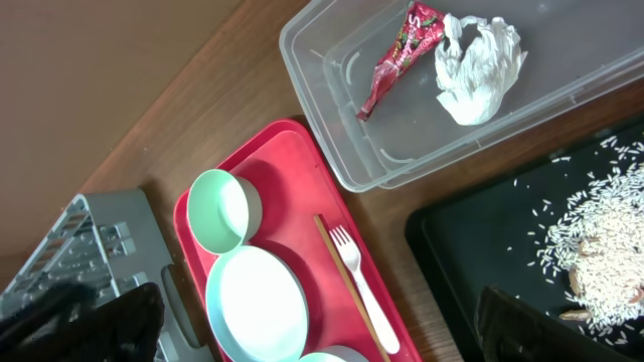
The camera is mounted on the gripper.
- How far in front of the end effector tip, along its axis, is the wrapper located at (x=401, y=54)?
- Along where the gripper points, the separation between its tips and the wrapper located at (x=401, y=54) is 303 mm.
- Looking at this frame, should the TCP go left to align with the wrapper located at (x=401, y=54)?
- No
